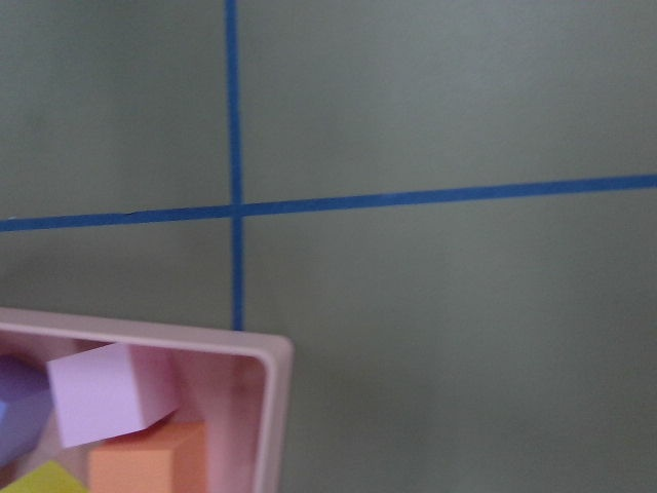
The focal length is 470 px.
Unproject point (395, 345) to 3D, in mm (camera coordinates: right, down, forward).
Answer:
(53, 80, 375)

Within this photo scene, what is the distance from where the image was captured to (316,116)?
0.386 meters

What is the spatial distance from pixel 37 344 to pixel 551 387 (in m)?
0.425

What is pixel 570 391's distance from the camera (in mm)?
359

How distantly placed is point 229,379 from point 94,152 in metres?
0.226

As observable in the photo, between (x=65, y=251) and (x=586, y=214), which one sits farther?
(x=65, y=251)

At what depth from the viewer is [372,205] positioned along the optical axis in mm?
380

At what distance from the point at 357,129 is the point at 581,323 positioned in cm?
22.8

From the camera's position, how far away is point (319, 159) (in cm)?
38.5

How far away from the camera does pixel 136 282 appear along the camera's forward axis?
40.1 cm

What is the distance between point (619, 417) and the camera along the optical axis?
355 millimetres

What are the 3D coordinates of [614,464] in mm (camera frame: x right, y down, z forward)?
(215, 166, 355)

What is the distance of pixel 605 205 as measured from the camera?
14.13 inches

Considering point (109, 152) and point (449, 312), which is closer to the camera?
point (449, 312)

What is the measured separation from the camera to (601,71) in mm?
361

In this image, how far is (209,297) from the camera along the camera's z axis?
15.49 inches

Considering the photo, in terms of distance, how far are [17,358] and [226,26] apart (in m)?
0.338

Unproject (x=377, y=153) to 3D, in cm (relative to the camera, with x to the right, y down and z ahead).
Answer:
(3.9, -7.3, 38.0)

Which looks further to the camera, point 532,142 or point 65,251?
point 65,251

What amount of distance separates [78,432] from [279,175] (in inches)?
9.53

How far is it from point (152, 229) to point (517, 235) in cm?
29.7
